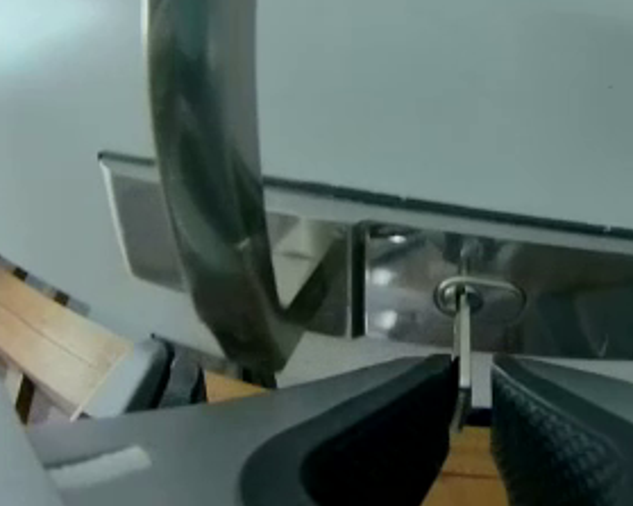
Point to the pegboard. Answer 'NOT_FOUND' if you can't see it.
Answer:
NOT_FOUND
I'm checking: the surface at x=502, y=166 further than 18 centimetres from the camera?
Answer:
no
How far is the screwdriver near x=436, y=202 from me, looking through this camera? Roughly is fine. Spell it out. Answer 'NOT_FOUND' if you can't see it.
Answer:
NOT_FOUND
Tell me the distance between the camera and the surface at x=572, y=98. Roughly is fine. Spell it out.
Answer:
nine centimetres
